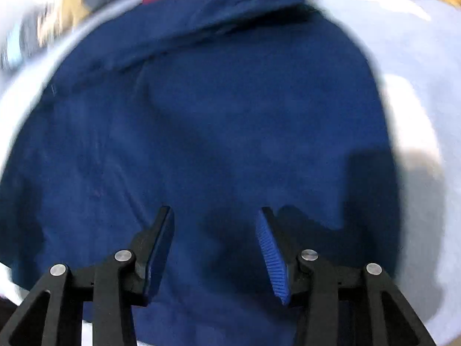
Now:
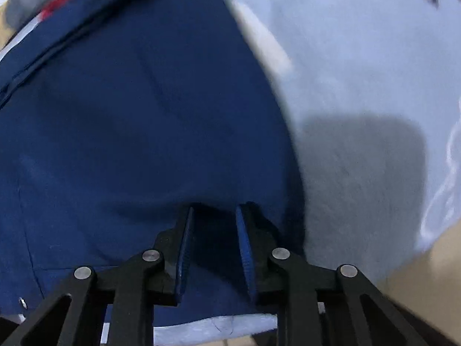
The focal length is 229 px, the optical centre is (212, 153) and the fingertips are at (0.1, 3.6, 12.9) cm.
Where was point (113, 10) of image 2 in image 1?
[244, 24]
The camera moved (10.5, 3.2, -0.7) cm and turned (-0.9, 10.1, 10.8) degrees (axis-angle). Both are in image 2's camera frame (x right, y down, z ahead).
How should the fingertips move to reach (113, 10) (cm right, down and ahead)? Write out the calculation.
Same point in image 1: (244, 24)
Lens distortion: too large to triangulate
Estimated depth: about 22.4 cm
Right of the camera: about -12.4 cm
Down from the camera: about -17.7 cm
Offset = (right, down, depth) - fingertips = (-12.4, -17.7, 22.4) - (0.1, 3.6, 12.9) = (-12.5, -21.3, 9.5) cm
Between the fingers? no
